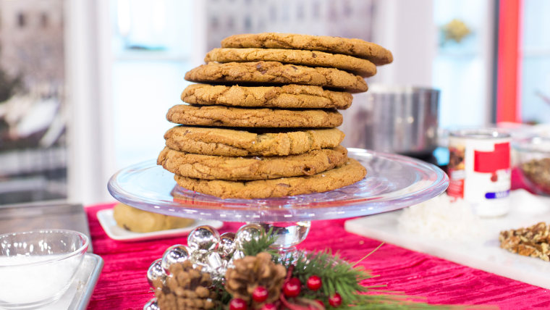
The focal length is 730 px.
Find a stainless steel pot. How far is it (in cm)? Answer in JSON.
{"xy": [393, 120], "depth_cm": 112.4}
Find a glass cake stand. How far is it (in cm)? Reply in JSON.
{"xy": [293, 209], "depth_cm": 62.1}
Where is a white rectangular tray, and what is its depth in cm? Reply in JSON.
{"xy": [143, 236], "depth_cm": 84.8}
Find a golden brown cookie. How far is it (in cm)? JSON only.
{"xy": [278, 185], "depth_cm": 67.3}
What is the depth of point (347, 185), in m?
0.72
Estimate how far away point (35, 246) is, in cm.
69.4
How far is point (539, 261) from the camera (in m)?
0.75
